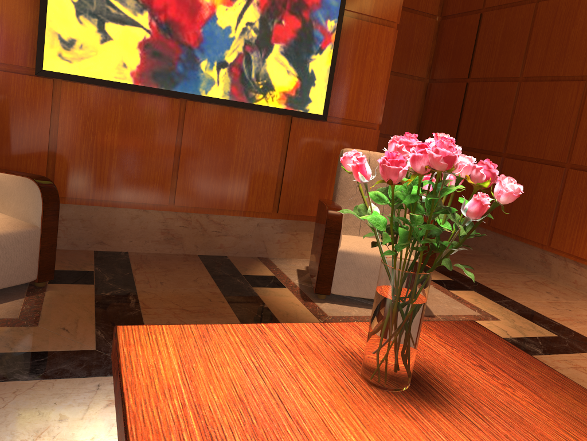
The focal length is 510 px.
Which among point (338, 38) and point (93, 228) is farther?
point (338, 38)

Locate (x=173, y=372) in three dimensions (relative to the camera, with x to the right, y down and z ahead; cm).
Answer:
(-26, 37, 111)

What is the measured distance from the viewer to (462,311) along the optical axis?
3.48 metres

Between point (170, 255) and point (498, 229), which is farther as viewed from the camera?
point (498, 229)

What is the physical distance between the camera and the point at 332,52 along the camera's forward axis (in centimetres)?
378

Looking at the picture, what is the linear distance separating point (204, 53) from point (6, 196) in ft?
5.03

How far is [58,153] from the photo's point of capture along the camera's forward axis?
3307mm

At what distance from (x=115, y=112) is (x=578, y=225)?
401 centimetres

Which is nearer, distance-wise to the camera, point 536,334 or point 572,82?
point 536,334

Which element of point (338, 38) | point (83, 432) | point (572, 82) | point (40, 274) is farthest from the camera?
point (572, 82)

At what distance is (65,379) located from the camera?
1952 mm

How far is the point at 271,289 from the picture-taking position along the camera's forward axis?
3327 mm

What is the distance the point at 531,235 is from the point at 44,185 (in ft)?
14.3

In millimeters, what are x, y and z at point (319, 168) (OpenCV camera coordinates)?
(206, -249, 4010)

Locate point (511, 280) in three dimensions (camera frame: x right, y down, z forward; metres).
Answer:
(1.93, 0.71, 4.52)

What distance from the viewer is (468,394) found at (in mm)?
1212

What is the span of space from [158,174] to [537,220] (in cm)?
364

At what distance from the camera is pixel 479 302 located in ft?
12.3

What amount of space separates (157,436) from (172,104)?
9.48 feet

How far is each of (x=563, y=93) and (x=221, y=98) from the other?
332 centimetres

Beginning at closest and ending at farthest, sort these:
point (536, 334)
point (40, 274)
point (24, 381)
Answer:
point (24, 381)
point (40, 274)
point (536, 334)

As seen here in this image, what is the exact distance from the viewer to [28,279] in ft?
8.77

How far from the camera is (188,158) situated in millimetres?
3620
